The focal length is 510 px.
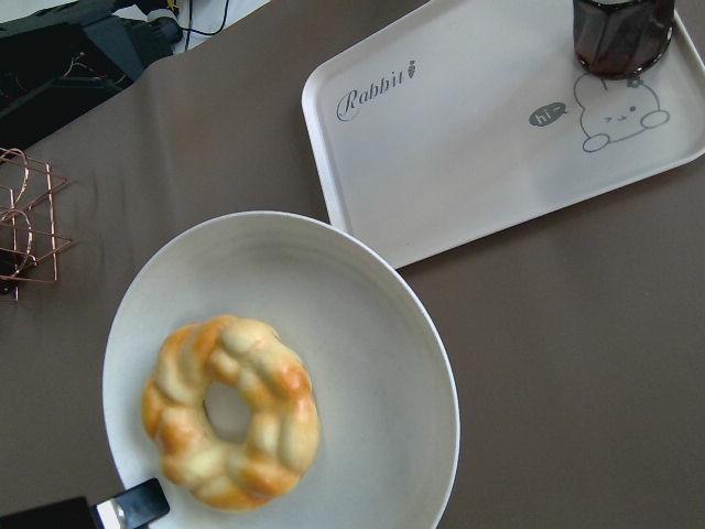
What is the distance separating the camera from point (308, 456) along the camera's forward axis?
0.24 meters

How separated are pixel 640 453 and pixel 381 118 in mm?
340

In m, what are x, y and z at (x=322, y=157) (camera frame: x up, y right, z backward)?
(0.103, -0.031, -0.495)

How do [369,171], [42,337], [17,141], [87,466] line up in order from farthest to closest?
[17,141], [42,337], [87,466], [369,171]

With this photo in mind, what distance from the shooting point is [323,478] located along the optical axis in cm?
25.2

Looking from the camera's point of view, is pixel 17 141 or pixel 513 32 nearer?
pixel 513 32

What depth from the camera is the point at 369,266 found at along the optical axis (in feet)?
0.75

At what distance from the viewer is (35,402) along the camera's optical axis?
25.57 inches

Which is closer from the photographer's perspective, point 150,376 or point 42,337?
point 150,376

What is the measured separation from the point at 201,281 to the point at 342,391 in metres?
0.09

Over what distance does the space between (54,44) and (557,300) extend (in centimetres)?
71.1

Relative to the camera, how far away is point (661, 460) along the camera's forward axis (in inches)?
13.43

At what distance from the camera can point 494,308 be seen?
40.6cm

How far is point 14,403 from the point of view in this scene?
26.35 inches

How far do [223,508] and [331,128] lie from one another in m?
0.36

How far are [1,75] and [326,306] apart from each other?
2.402ft

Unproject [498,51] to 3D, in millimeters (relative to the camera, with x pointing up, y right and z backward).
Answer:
(180, 123, -432)

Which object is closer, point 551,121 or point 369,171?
point 551,121

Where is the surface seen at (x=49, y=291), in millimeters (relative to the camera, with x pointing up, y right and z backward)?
(-38, -402, -671)

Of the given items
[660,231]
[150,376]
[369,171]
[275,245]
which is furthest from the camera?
[369,171]

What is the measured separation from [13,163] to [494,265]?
688 millimetres

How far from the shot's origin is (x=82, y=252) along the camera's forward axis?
650mm

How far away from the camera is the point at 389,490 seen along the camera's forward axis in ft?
0.77
